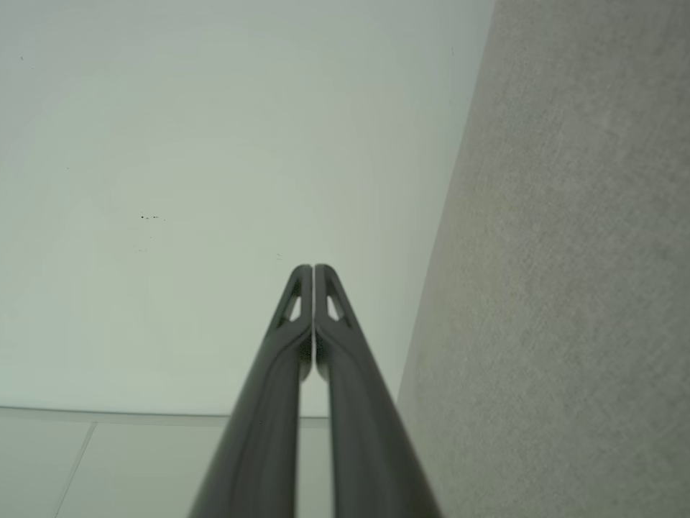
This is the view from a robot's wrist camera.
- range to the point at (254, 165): 62 centimetres
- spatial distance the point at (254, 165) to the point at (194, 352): 46 centimetres
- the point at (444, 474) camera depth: 38 centimetres
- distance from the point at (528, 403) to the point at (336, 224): 50 centimetres
